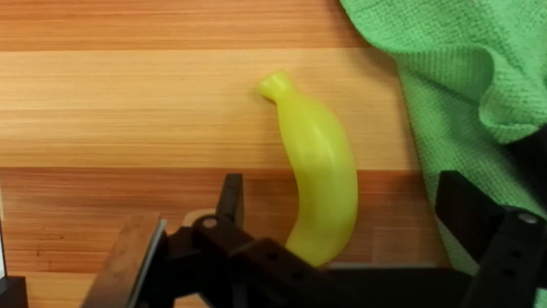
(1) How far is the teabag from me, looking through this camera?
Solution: This photo doesn't show any teabag.
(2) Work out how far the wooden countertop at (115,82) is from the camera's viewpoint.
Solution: Around 18.6 centimetres.
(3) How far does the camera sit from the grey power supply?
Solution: I can't find the grey power supply in this picture.
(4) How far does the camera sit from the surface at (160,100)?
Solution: Its depth is about 18.5 centimetres.
